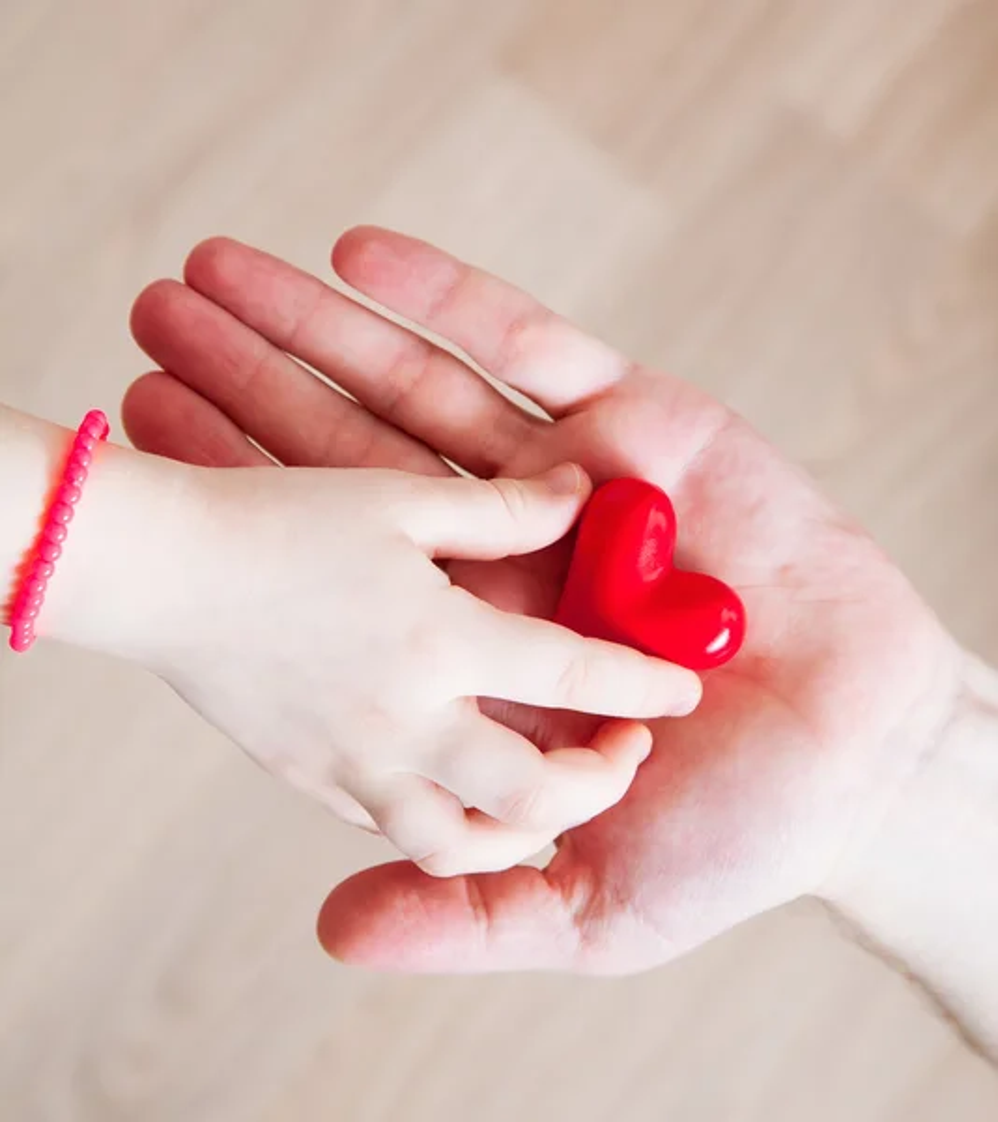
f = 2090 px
### dist the pink beaded bracelet near <55, 532> to the red heart near <645, 582> (cm)? No need to be exact. Return JSON.
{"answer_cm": 13}

### Next, the distance between pixel <301, 904> and pixel <111, 474>. (Unit: cm) No need to be exact. Return JSON.
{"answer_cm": 20}

### What's the camera-distance offset of pixel <572, 77> beyond the red heart near <645, 582> (cm)? No need to be exact. Return JSON.
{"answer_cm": 18}

### Depth check: is pixel <301, 904> in front of pixel <176, 532> from the camera's point of view? Return JSON.
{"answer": false}

### Depth of the pink beaded bracelet from the viewer (cm)? No need to be exact. Return JSON.
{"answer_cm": 41}

### What's the depth of pixel <111, 474> in this frame (cm)? No need to be exact. Return JSON.
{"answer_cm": 42}

